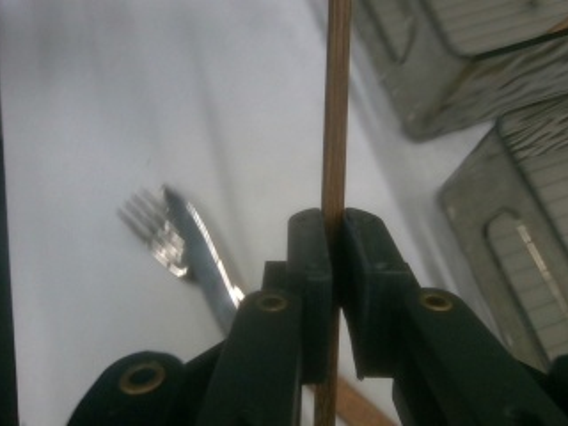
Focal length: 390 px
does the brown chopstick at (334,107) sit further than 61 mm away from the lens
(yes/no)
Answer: yes
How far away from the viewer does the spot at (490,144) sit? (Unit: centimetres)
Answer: 15.9 cm
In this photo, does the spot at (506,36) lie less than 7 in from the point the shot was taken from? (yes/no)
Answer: no
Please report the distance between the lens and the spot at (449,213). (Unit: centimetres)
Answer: 21.4 cm
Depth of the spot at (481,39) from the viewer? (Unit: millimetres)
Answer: 257 mm
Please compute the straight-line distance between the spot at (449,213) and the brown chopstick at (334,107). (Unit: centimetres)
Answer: 15.5 cm
